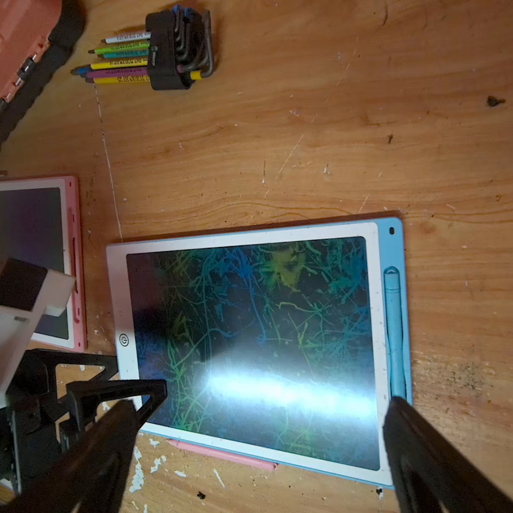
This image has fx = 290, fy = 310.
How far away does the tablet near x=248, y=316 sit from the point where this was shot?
The tablet near x=248, y=316 sits about 249 mm away.

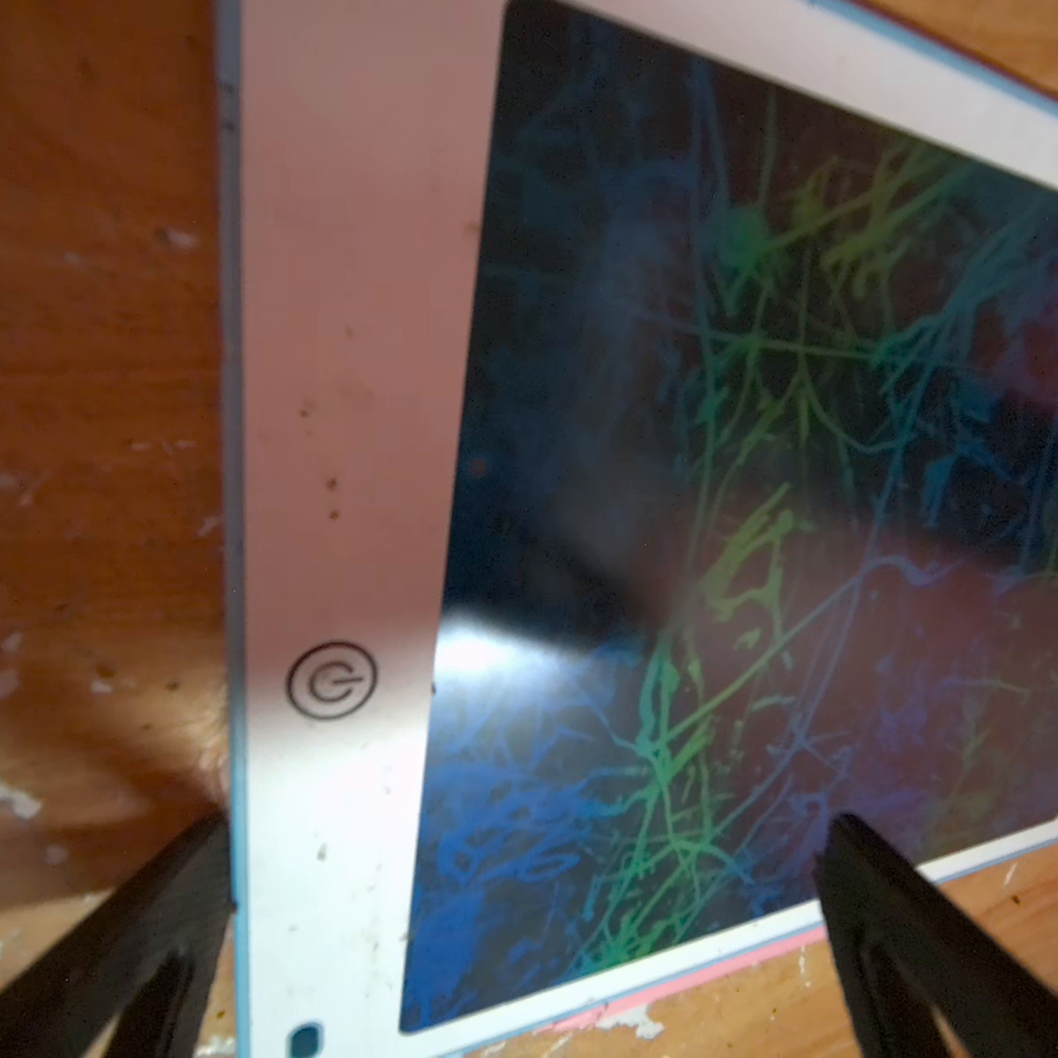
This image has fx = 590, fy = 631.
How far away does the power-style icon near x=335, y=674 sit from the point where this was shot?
The power-style icon near x=335, y=674 sits about 89 mm away.

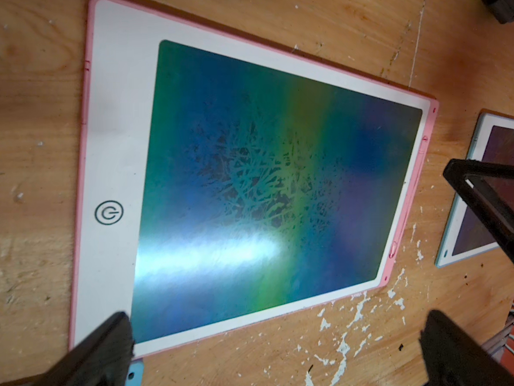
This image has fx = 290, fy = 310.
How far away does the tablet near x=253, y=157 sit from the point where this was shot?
The tablet near x=253, y=157 sits about 190 mm away.

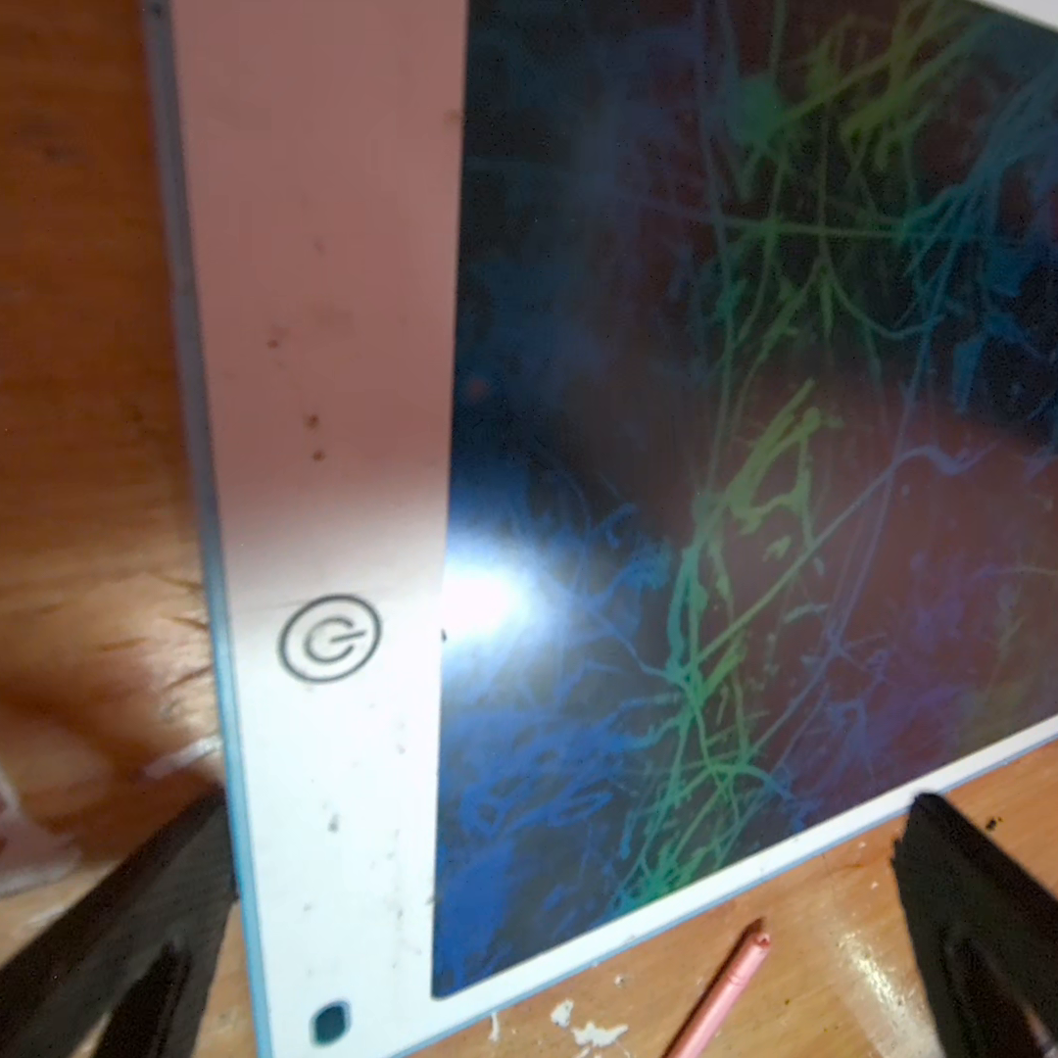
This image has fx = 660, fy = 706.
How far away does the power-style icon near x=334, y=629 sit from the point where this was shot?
The power-style icon near x=334, y=629 sits about 89 mm away.

